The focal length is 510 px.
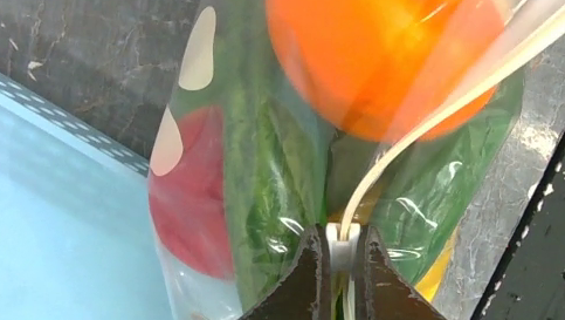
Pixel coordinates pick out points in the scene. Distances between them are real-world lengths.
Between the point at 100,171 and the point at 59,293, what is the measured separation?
0.084 meters

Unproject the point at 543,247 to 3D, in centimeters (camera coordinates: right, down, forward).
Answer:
(18.0, 6.1, 32.6)

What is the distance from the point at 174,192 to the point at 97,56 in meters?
0.187

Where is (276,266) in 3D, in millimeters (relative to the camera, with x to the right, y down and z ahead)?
(-1, 32, 151)

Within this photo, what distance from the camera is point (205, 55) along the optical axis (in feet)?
0.564

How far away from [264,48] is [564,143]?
26.4cm

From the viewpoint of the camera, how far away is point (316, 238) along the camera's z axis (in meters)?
0.128

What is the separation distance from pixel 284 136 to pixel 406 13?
4.8cm

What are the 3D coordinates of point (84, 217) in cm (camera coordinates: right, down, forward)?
(-12.5, 3.7, 34.4)

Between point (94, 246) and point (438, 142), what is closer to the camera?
point (438, 142)

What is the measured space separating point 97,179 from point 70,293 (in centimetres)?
7.7

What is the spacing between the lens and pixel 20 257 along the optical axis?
0.349 meters

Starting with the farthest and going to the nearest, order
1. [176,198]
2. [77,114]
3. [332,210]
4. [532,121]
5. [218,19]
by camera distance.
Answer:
[77,114] > [532,121] > [176,198] > [218,19] > [332,210]

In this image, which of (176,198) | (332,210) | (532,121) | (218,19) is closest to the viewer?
(332,210)

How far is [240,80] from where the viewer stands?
15.8cm

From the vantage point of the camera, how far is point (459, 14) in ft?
0.402

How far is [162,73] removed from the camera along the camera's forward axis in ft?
1.112

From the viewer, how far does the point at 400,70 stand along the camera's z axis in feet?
0.425

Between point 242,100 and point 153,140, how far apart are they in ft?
0.640

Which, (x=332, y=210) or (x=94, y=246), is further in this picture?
(x=94, y=246)

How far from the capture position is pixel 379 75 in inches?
5.19

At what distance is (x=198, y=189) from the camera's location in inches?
7.03

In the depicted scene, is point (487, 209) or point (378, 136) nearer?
point (378, 136)
